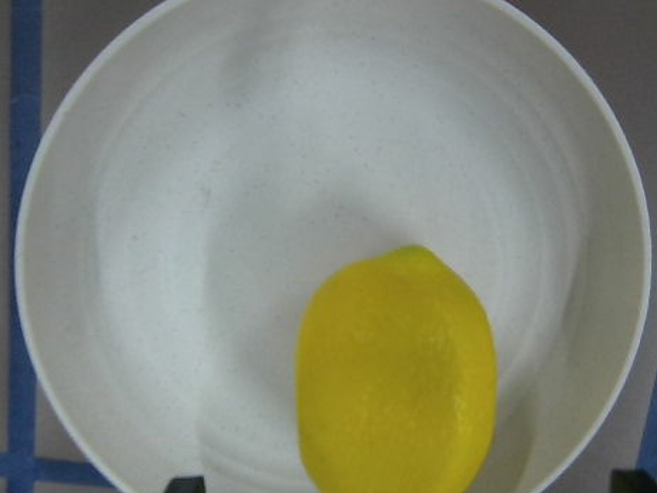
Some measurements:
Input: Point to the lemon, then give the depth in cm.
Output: (394, 385), 18.1 centimetres
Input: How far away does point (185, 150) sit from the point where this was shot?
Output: 21.9 centimetres.
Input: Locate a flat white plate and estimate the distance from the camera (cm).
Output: (181, 191), 22.2 centimetres
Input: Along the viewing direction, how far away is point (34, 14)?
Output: Depth: 21.4 centimetres.
